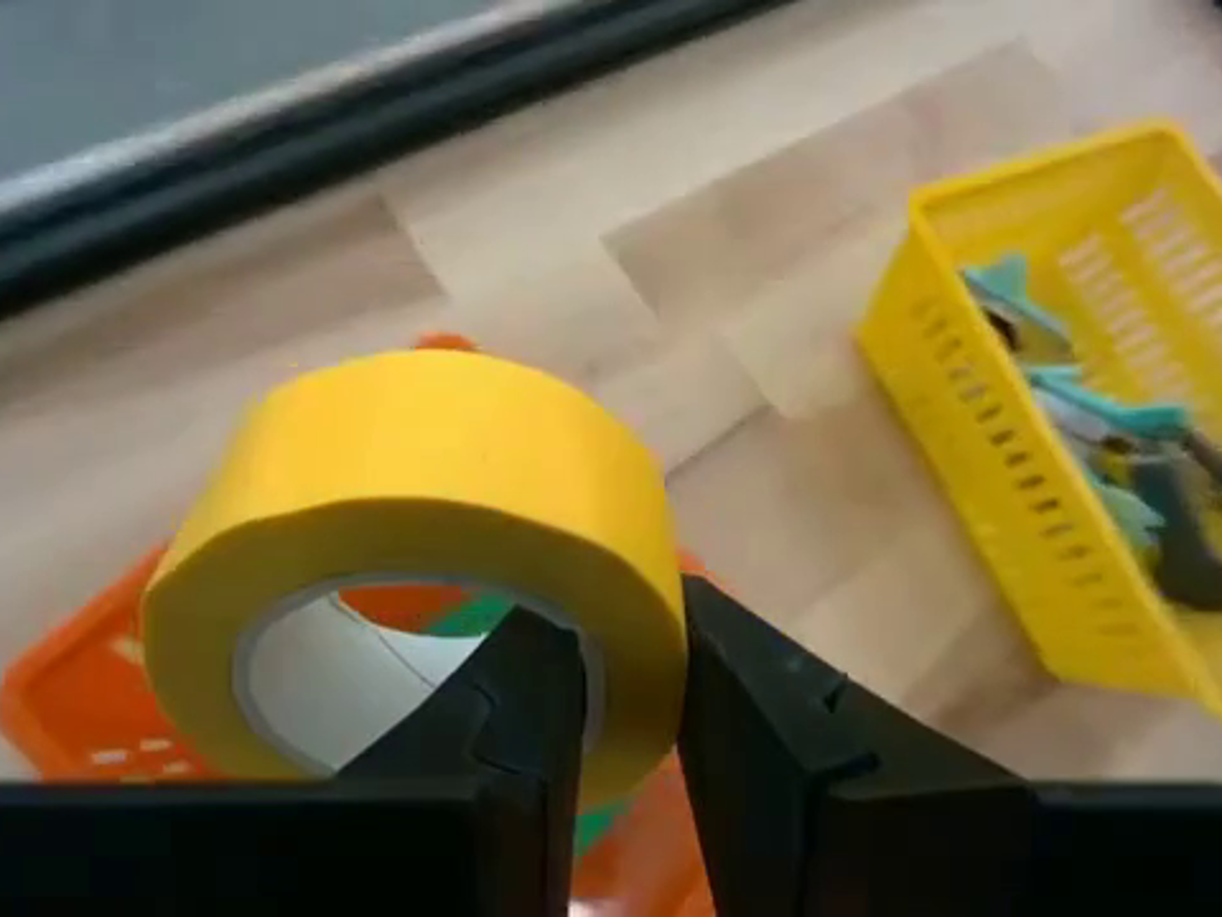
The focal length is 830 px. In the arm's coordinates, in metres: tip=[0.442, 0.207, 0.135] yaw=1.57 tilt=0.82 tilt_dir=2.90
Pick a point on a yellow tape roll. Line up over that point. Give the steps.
Yellow tape roll: at (426, 467)
Spot straight below the gripper: (625, 611)
Error right in the picture ≈ -0.029 m
Error up in the picture ≈ 0.005 m
Picture right, in the arm's axes = (cos(yaw), sin(yaw)) = (cos(1.57), sin(1.57)) = (0.001, 1.000)
Picture up, in the arm's axes = (-sin(yaw), cos(yaw)) = (-1.000, 0.001)
Move = error right * picture right + error up * picture up = -0.029 * (0.001, 1.000) + 0.005 * (-1.000, 0.001) = (-0.005, -0.029) m
Target = tip + move = (0.442, 0.207) + (-0.005, -0.029) = (0.437, 0.178) m
Distance to move = sqrt((-0.005)^2 + (-0.029)^2) = 0.029 m
Lined up before moving (within 0.02 m)? 0.029 >= 0.02, so no
